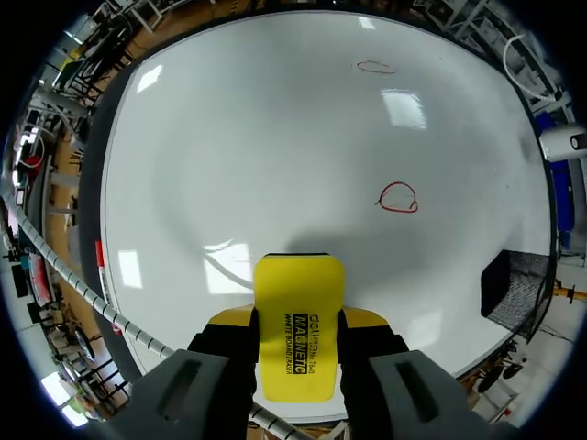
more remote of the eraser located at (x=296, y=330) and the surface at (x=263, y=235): The surface at (x=263, y=235).
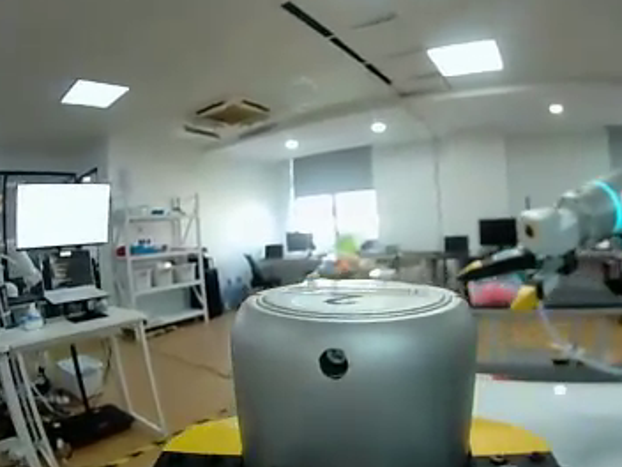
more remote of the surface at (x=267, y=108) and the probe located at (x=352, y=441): The surface at (x=267, y=108).
